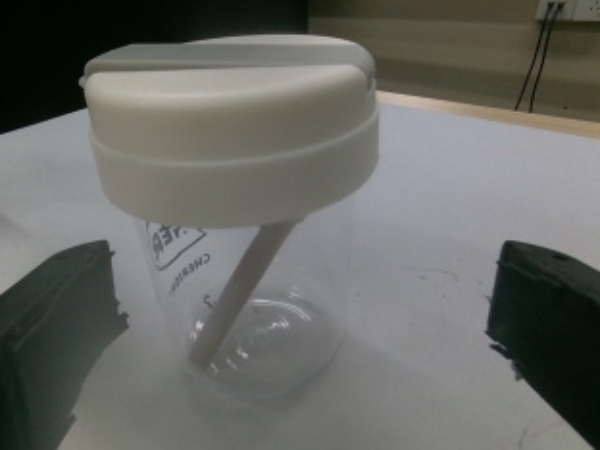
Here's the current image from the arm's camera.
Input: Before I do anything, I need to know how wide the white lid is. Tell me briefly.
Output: Looks like 0.037m.
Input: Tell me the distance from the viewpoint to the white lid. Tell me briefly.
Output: Looks like 0.089m.
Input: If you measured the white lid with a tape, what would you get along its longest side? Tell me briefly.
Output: 0.071m end to end.
